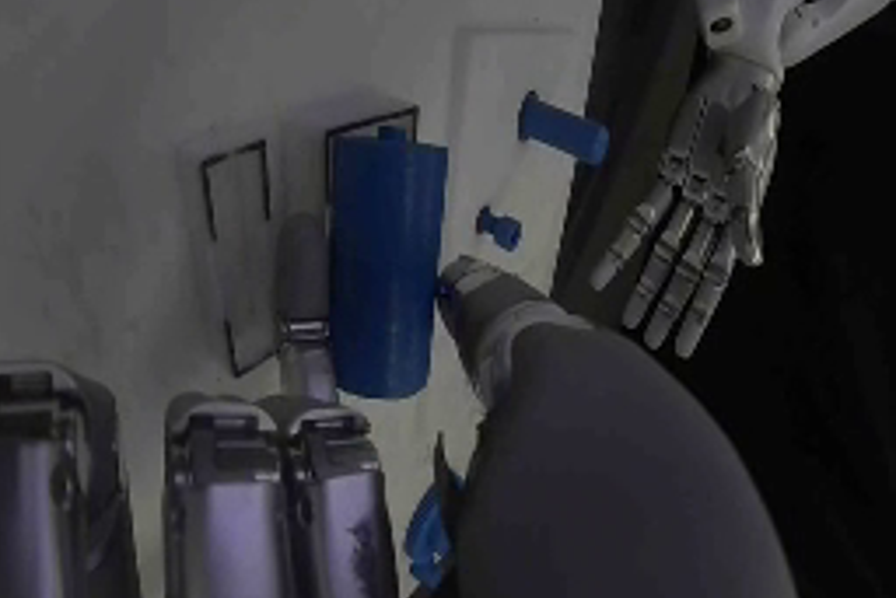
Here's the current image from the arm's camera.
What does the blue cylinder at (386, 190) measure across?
Looks like 1.2 inches.
